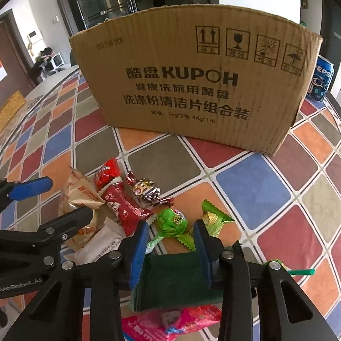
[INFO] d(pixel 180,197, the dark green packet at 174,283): 80 millimetres
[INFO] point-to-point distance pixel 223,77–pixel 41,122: 430 millimetres
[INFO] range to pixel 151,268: 112 millimetres
